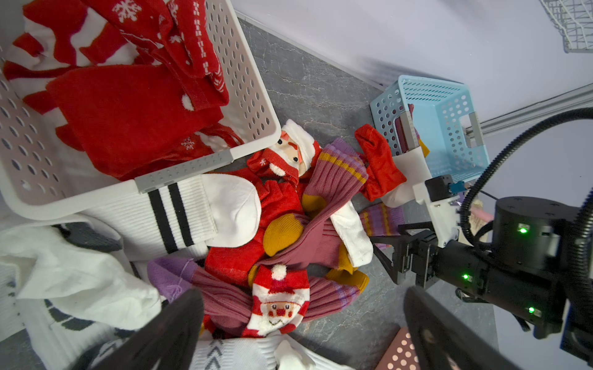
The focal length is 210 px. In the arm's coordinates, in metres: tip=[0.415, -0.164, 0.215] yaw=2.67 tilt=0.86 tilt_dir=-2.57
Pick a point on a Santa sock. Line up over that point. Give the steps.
Santa sock: at (281, 287)
Going straight down, the gripper lands at: (224, 263)
Error right in the image: about 0.069 m
Error up in the image: about -0.030 m
Image right, in the arm's axes = (cos(yaw), sin(yaw)) = (cos(2.67), sin(2.67)) = (-0.891, 0.454)
Image up, in the arm's axes = (-sin(yaw), cos(yaw)) = (-0.454, -0.891)
Move = error right * image right + error up * image up = 0.069 * (-0.891, 0.454) + (-0.030) * (-0.454, -0.891) = (-0.048, 0.058) m
Target = tip + move = (0.415, -0.164) + (-0.048, 0.058) = (0.367, -0.106) m
Distance to move = sqrt((-0.048)^2 + 0.058^2) = 0.075 m
Lined up already (within 0.02 m)? 0.075 >= 0.02, so no
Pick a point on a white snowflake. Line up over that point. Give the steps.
White snowflake: at (190, 147)
Going straight down, the gripper lands at: (224, 263)
Error right in the image: about -0.048 m
Error up in the image: about 0.123 m
Image right, in the arm's axes = (cos(yaw), sin(yaw)) = (cos(2.67), sin(2.67)) = (-0.891, 0.454)
Image up, in the arm's axes = (-sin(yaw), cos(yaw)) = (-0.454, -0.891)
Move = error right * image right + error up * image up = -0.048 * (-0.891, 0.454) + 0.123 * (-0.454, -0.891) = (-0.013, -0.131) m
Target = tip + move = (0.415, -0.164) + (-0.013, -0.131) = (0.402, -0.295) m
Distance to move = sqrt((-0.013)^2 + (-0.131)^2) = 0.132 m
Lined up already (within 0.02 m)? 0.132 >= 0.02, so no
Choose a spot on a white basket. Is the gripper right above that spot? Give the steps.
White basket: at (52, 184)
Going straight down, the gripper lands at: (224, 263)
Error right in the image: about -0.147 m
Error up in the image: about 0.069 m
Image right, in the arm's axes = (cos(yaw), sin(yaw)) = (cos(2.67), sin(2.67)) = (-0.891, 0.454)
Image up, in the arm's axes = (-sin(yaw), cos(yaw)) = (-0.454, -0.891)
Move = error right * image right + error up * image up = -0.147 * (-0.891, 0.454) + 0.069 * (-0.454, -0.891) = (0.100, -0.128) m
Target = tip + move = (0.415, -0.164) + (0.100, -0.128) = (0.515, -0.292) m
Distance to move = sqrt(0.100^2 + (-0.128)^2) = 0.162 m
Lined up (within 0.02 m)? 0.162 >= 0.02, so no
